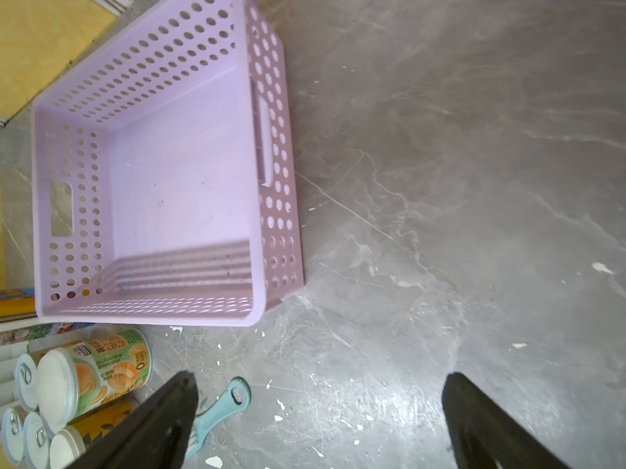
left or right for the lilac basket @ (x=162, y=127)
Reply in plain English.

The lateral correction needed for the lilac basket is to the left.

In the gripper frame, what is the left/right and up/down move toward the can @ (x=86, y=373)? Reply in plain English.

The sideways and vertical offset from the gripper's axis to the can @ (x=86, y=373) is 253 mm to the left and 169 mm down.

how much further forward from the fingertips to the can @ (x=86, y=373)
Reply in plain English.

The approach depth from the fingertips to the can @ (x=86, y=373) is about 132 mm.

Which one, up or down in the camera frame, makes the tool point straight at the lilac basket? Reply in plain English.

In image space, the end effector points at the lilac basket after moving up.

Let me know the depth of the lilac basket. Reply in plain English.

The depth of the lilac basket is 353 mm.

